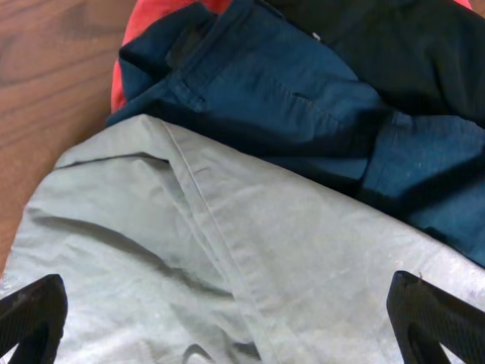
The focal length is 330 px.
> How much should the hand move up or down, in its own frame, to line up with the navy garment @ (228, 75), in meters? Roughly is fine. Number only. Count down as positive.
-0.04
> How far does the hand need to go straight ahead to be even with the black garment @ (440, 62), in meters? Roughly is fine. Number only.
0.27
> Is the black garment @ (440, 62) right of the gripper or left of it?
right
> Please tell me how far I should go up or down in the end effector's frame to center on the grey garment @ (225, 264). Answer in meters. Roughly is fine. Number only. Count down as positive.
0.07
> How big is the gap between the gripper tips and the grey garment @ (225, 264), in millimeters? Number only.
129
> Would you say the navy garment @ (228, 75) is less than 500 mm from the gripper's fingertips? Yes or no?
yes
